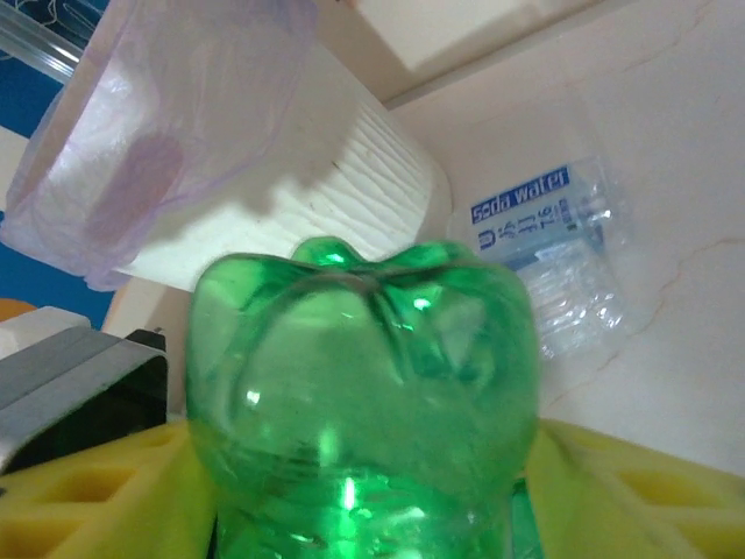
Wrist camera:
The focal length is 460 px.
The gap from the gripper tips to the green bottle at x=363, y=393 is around 26mm.
